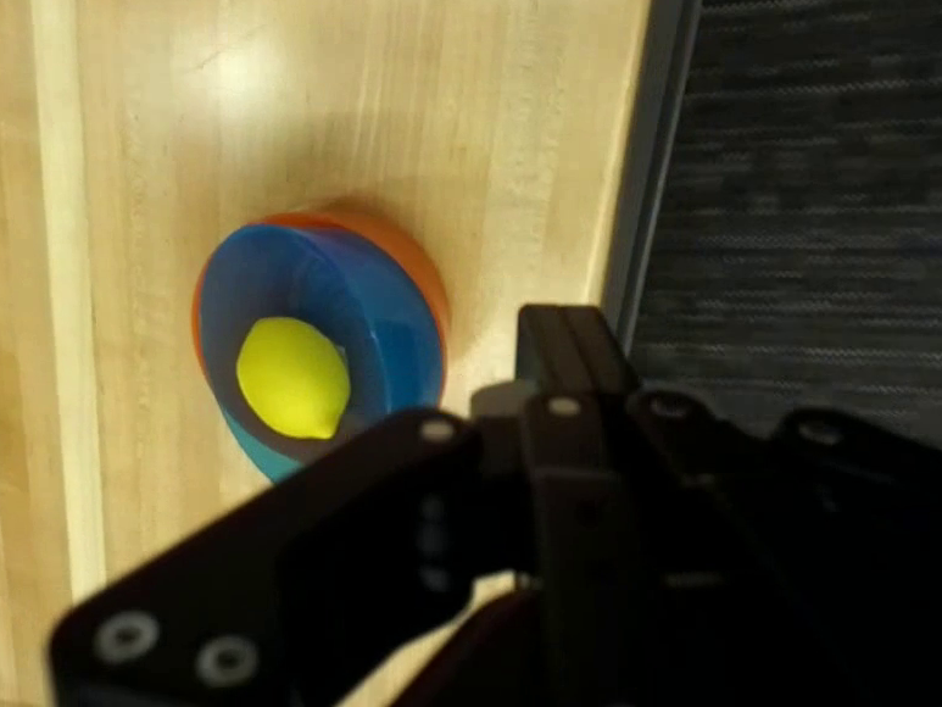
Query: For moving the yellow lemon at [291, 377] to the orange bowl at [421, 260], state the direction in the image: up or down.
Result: up
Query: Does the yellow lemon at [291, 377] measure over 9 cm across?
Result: No.
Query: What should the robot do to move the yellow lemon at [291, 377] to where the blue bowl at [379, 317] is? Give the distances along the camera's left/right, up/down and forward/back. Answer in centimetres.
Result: 3.9 to the right / 2.8 up / 5.0 back
